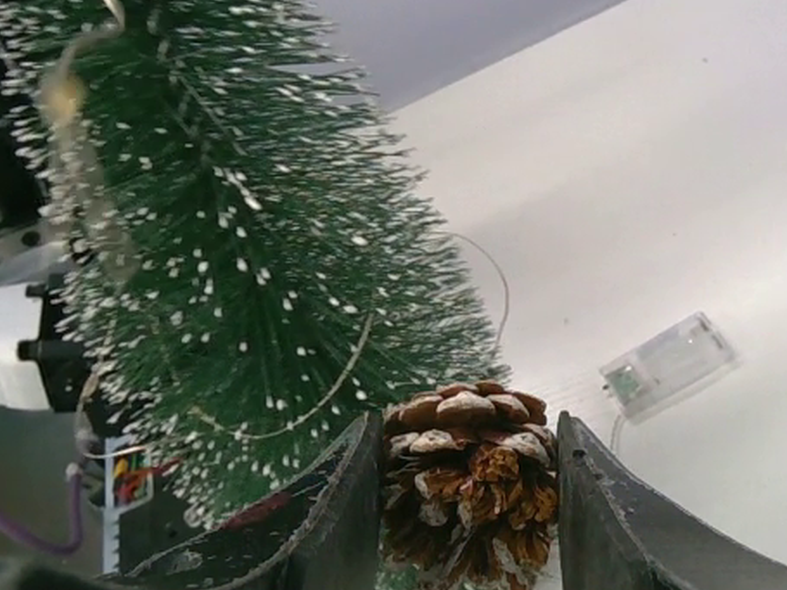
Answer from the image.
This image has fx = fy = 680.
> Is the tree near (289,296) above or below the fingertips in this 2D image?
above
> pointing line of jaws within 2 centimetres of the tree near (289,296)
no
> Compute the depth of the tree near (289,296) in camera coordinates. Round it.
approximately 16 centimetres
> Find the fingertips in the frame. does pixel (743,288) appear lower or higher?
higher
